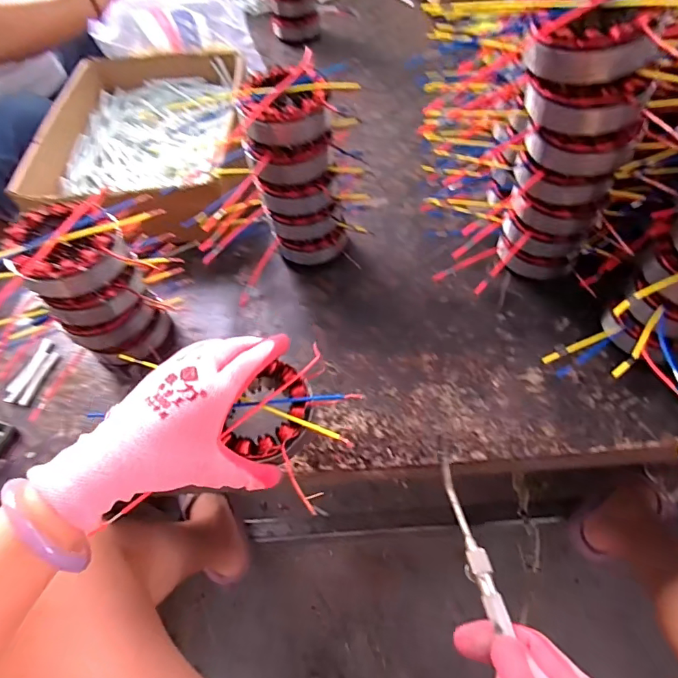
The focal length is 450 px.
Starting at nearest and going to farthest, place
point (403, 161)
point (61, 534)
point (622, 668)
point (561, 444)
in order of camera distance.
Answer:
point (61, 534)
point (561, 444)
point (403, 161)
point (622, 668)

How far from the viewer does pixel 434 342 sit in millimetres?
472

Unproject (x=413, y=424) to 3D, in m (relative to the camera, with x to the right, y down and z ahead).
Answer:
(0.071, 0.081, 0.423)

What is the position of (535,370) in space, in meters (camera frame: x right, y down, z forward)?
(0.197, 0.032, 0.445)

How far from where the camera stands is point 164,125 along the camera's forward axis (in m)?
0.635

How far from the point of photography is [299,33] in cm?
84.2

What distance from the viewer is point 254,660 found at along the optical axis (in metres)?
0.814

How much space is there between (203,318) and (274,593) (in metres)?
0.613

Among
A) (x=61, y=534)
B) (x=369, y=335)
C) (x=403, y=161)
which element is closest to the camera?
(x=61, y=534)

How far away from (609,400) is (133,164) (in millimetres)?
637

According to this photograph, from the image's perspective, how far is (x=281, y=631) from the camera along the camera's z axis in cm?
82.9

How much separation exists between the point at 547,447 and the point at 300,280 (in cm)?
31.4

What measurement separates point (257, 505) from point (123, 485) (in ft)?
2.246

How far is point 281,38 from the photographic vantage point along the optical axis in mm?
849

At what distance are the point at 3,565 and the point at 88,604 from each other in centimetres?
13.1

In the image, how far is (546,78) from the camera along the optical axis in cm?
32.3

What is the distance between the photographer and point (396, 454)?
0.411 m

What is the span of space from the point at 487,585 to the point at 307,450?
7.47 inches

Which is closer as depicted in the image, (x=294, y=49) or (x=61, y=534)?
(x=61, y=534)

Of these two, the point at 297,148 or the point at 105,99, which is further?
the point at 105,99

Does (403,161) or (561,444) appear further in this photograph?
(403,161)

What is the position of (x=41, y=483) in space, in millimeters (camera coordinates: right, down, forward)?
(-176, 85, 267)

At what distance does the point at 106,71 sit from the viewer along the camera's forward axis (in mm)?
665
